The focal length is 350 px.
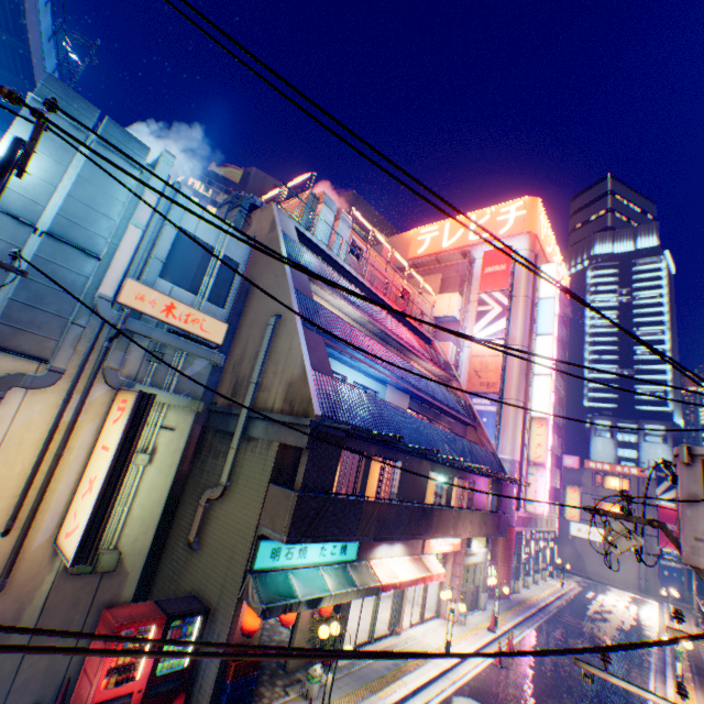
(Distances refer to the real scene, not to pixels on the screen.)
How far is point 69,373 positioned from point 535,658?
21531 mm

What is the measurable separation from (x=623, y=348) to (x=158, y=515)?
83991 millimetres

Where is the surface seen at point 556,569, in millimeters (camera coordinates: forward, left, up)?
(39875, -23115, -24610)

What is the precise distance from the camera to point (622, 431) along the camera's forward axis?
213ft

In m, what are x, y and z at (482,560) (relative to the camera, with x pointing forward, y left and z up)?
(20.48, -7.59, -12.13)

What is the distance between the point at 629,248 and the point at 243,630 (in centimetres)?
9518

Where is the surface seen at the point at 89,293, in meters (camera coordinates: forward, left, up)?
(8.06, 6.01, 1.35)

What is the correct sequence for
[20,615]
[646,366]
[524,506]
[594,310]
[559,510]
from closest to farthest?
[594,310] < [20,615] < [524,506] < [559,510] < [646,366]

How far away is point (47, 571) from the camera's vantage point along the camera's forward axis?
7.49m

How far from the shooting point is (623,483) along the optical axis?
41219 mm

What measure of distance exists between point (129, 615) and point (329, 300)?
43.6 ft

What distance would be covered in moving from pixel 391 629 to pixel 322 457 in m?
10.3

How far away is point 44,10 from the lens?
19.6 metres

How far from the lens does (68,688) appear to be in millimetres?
7512

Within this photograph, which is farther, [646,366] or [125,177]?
[646,366]

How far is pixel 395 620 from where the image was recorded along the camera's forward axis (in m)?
14.9

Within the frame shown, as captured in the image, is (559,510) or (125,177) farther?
(559,510)

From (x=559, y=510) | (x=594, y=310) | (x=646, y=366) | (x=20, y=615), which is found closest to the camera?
(x=594, y=310)

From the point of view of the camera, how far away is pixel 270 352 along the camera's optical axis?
11930 mm

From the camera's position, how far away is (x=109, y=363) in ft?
27.1

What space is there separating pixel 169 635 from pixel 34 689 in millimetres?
2495

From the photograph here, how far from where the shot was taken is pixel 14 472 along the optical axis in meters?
7.15

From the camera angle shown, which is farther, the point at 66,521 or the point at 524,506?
the point at 524,506
